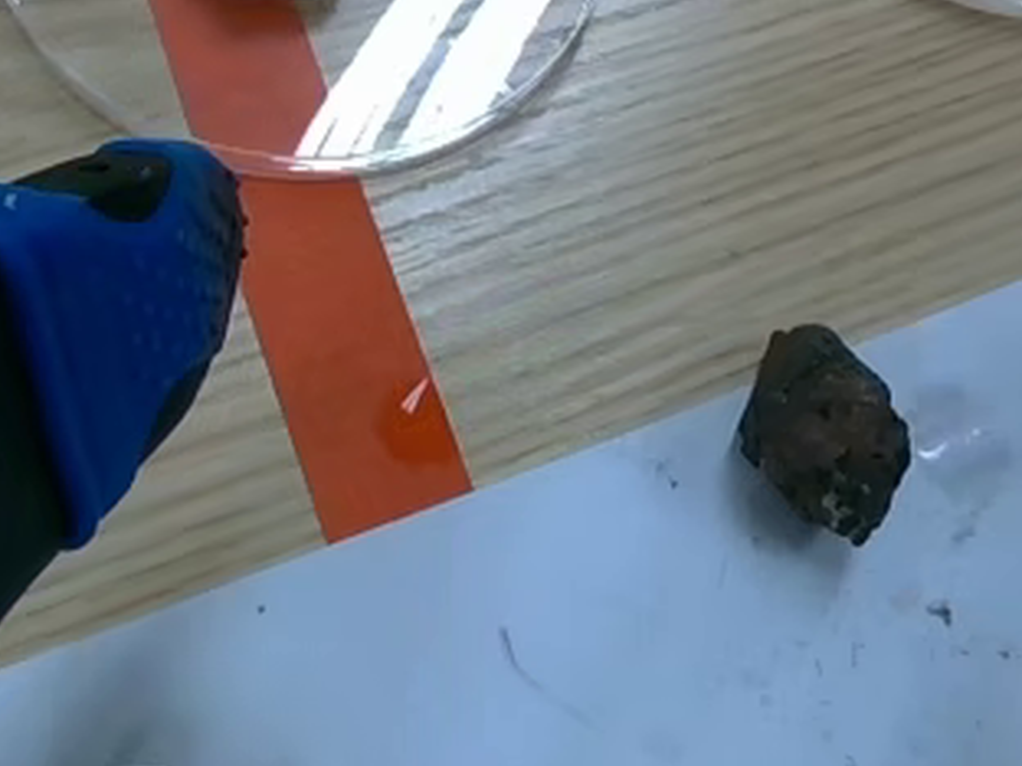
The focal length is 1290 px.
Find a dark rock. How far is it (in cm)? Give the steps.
Location: (823, 433)
Edge pixels: (757, 367), (889, 499)
Span in pixels = √((889 - 757)² + (499 - 367)²) = 187 px
True span ≈ 2.4 cm
Depth = focal length × true span / span in pixels = 1290 × 2.4 / 187 = 16.6 cm
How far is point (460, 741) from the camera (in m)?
0.159
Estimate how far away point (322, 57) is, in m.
0.190
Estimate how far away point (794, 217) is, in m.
0.197
